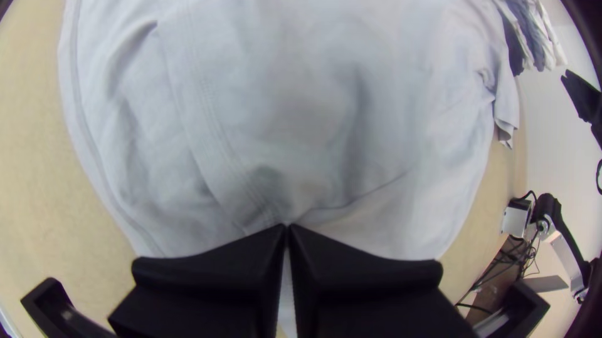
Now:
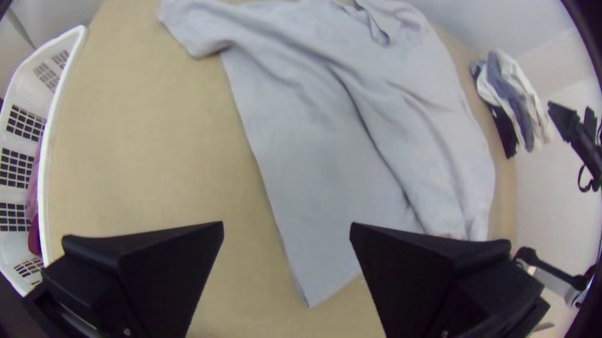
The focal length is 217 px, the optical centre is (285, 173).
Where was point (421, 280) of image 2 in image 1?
on the gripper
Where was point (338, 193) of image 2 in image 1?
[183, 128]
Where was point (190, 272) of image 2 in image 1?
on the gripper
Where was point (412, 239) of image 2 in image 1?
on the gripper
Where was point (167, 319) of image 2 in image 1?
on the gripper
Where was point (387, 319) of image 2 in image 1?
on the gripper
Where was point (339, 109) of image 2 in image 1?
out of view
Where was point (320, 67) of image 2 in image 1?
out of view
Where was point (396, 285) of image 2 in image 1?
on the gripper
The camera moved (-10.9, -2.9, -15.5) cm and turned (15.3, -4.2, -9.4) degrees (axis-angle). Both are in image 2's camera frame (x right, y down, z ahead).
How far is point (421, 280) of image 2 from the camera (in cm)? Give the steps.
In image 1: it moves with the camera, so can't triangulate
Depth by eye ≈ 5.2 cm
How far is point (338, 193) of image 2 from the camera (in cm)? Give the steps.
In image 1: (183, 128)
Lens distortion: too large to triangulate
Depth by eye ≈ 26.4 cm
